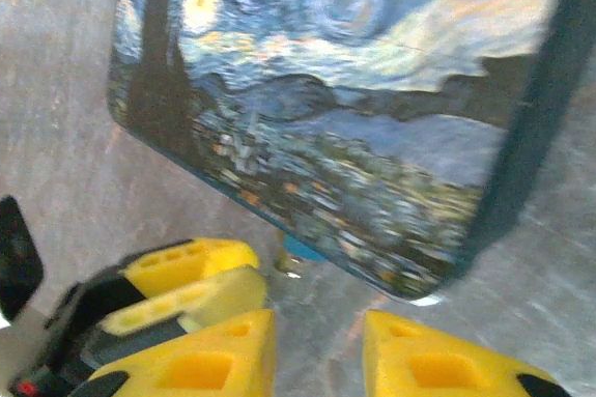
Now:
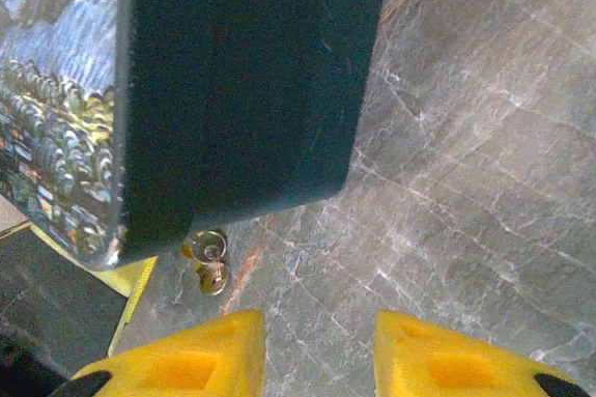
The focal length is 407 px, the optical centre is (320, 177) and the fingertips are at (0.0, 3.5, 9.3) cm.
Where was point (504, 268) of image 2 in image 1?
out of view
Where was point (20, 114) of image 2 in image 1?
[328, 173]
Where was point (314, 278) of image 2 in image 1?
[465, 301]
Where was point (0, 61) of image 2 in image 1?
[310, 129]
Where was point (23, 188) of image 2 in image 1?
[315, 227]
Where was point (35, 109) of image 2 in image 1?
[355, 175]
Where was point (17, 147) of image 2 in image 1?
[316, 196]
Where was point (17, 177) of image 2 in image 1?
[308, 218]
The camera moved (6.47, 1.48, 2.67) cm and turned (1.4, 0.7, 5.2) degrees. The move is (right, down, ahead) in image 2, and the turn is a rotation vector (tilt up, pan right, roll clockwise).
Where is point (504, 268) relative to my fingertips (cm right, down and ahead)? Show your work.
Match in image 1: out of view, so can't triangulate
Estimated depth ~ 10.2 cm
Right of the camera = (x - centre x) * depth / focal length = (504 - 320) * 10.2 / 407 = 4.6 cm
Down from the camera = (y - centre y) * depth / focal length = (268 - 177) * 10.2 / 407 = 2.3 cm
Offset = (right, down, depth) - fingertips = (4.6, 2.3, 10.2) - (0.0, 3.5, 9.3) = (4.6, -1.2, 0.9) cm
Between the fingers? maybe
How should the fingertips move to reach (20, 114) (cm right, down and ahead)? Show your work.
Match in image 1: (328, 173)
Lens distortion: small
With the camera's turn undone = (328, 173) rotated by (-1.4, -0.7, -5.2) degrees = (323, 182)
Parallax in x = 323 - 20 = 303 px
Pixels from centre = 323 - 320 = 3 px
Depth = (focal length * move right - pixels from centre * move ahead) / parallax = (407 * 6.47 - 3 * 2.67) / 303 = (2633.29 - 8.01) / 303 = 2625.28 / 303 = 8.7 cm
Right of the camera = (x - centre x) * depth / focal length = (20 - 320) * 8.7 / 407 = -6.4 cm
Down from the camera = (y - centre y) * depth / focal length = (114 - 177) * 8.7 / 407 = -1.3 cm
Offset = (right, down, depth) - fingertips = (-6.4, -1.3, 8.7) - (0.0, 3.5, 9.3) = (-6.4, -4.8, -0.6) cm
Between the fingers? no
